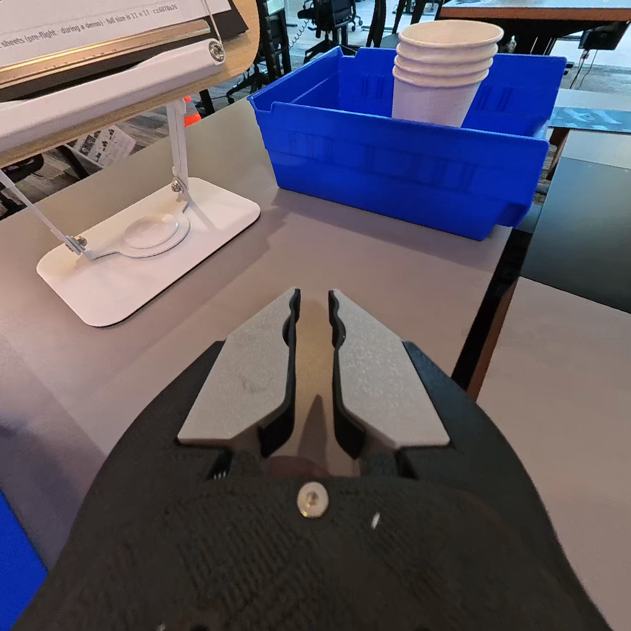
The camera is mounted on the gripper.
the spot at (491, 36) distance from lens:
9.0 inches
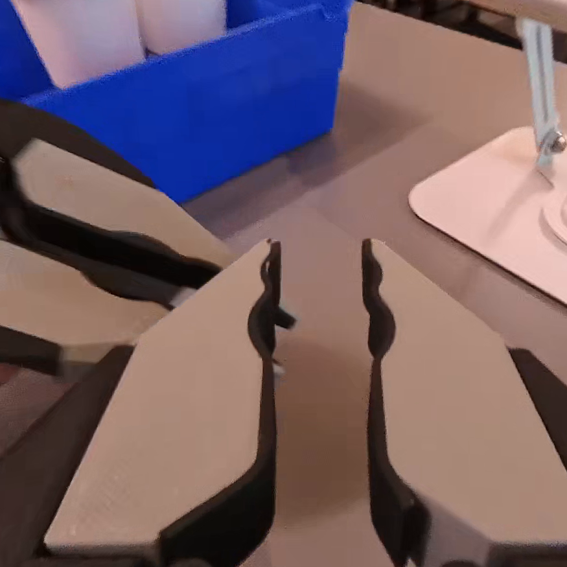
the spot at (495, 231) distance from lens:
12.9 inches
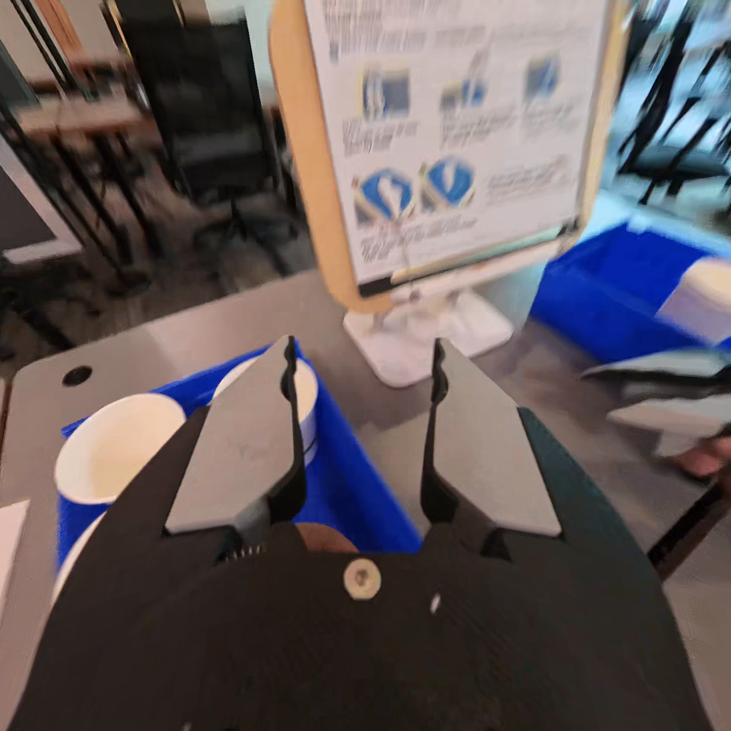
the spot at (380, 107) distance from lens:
9.1 inches
